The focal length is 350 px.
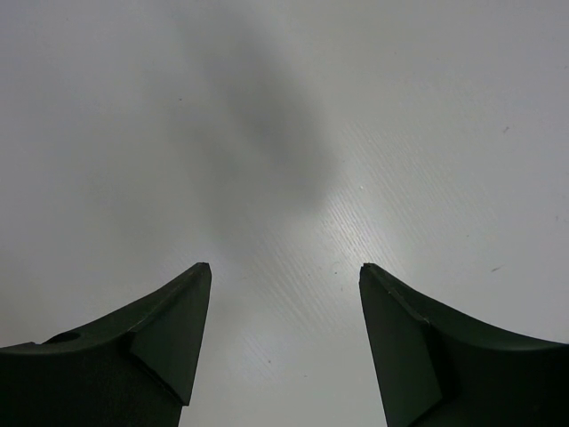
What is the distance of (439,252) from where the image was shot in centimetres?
33.9

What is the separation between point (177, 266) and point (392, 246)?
211 millimetres

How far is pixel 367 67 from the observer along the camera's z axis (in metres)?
0.31

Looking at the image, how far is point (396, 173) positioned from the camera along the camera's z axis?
32.5 centimetres

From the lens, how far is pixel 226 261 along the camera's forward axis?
0.34 m

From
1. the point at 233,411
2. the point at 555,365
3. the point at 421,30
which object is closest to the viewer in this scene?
the point at 555,365

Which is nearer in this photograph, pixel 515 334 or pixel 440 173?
pixel 515 334

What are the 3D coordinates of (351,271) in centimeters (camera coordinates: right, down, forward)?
(5.9, 5.3, 34.4)

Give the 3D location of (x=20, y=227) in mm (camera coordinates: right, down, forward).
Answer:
(-264, 9, 337)

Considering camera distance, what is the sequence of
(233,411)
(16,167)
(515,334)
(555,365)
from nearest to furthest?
(555,365) < (515,334) < (16,167) < (233,411)

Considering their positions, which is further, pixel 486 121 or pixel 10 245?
pixel 10 245

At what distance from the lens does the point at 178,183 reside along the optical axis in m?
0.33

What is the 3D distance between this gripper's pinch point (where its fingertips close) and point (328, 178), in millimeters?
190

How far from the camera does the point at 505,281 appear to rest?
0.34m

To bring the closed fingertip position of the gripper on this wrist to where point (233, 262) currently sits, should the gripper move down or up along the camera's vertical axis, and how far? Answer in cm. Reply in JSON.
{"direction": "down", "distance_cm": 2.2}

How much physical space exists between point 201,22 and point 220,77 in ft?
0.16

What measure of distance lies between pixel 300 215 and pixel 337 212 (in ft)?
0.12

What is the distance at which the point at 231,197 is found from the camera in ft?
1.08

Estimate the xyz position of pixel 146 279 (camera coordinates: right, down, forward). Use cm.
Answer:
(-14.4, 6.2, 34.7)

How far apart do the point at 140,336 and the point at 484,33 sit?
354mm

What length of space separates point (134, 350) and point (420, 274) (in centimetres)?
31.5

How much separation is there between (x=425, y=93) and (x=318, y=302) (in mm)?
220

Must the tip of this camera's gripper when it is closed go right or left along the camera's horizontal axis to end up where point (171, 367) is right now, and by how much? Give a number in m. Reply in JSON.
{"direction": "left", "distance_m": 0.031}

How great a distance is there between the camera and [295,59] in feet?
1.00

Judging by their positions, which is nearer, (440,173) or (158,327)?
(158,327)

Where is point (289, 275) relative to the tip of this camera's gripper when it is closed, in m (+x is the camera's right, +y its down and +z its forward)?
(0.001, 0.035, 0.196)

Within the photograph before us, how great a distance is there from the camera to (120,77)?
309 millimetres
